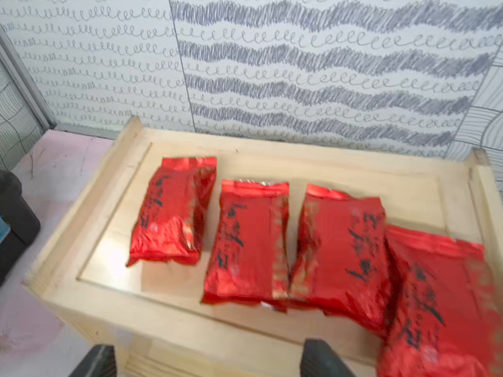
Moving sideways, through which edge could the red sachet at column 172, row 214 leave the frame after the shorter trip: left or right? left
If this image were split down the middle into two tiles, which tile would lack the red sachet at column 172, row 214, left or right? right
